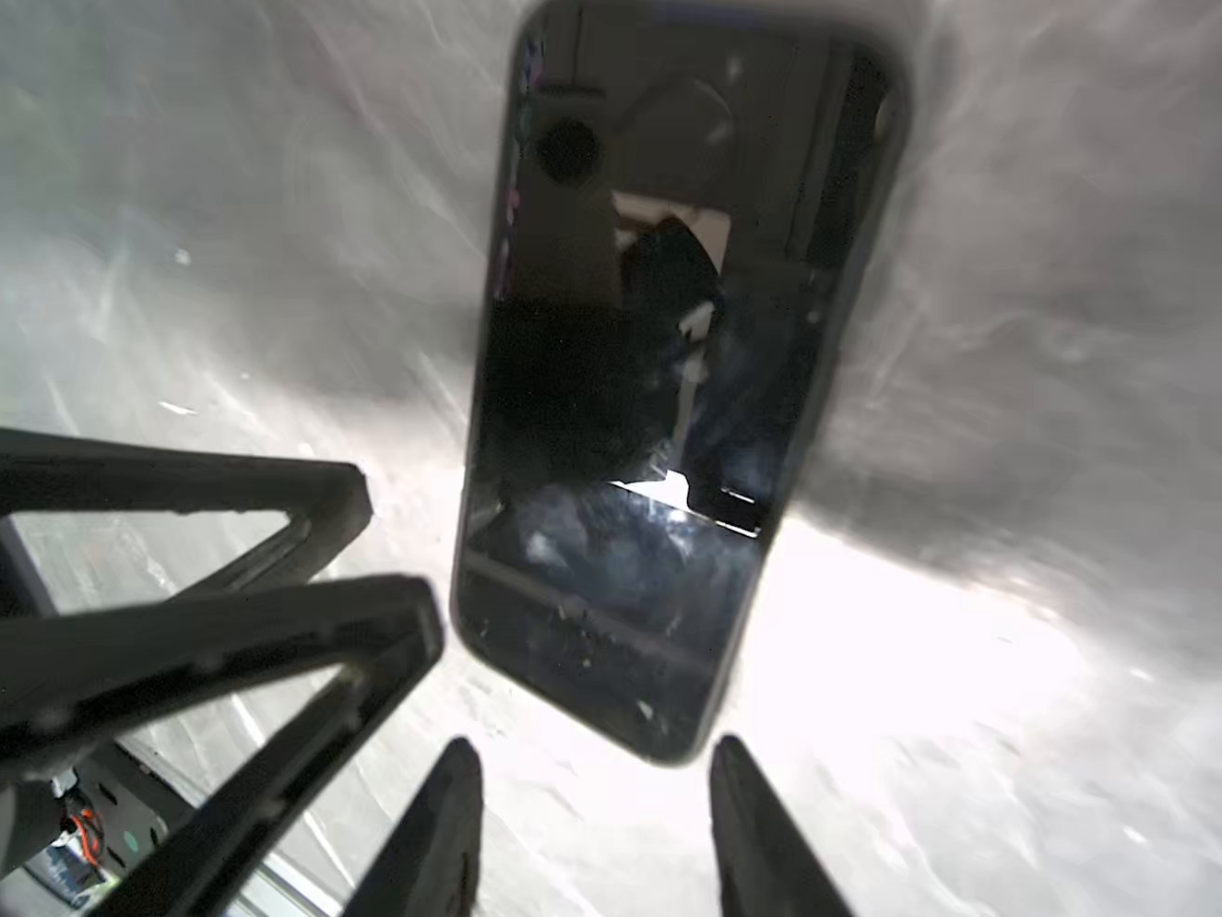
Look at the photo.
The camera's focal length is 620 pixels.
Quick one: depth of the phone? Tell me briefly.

The distance between the lens and the phone is 4.5 in.

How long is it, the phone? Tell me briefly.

Tip to tip, the phone measures about 6.1 in.

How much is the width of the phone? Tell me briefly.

The physical width of the phone comes out to 2.9 in.

